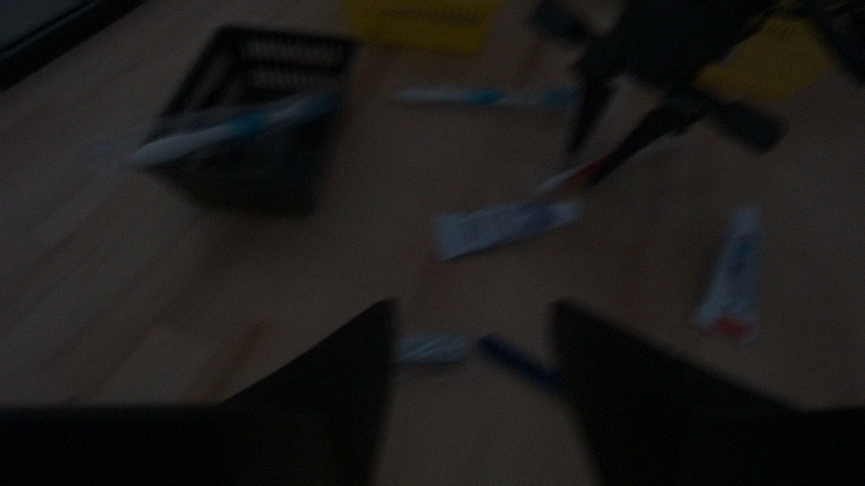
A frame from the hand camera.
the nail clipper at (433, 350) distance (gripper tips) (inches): 5.7
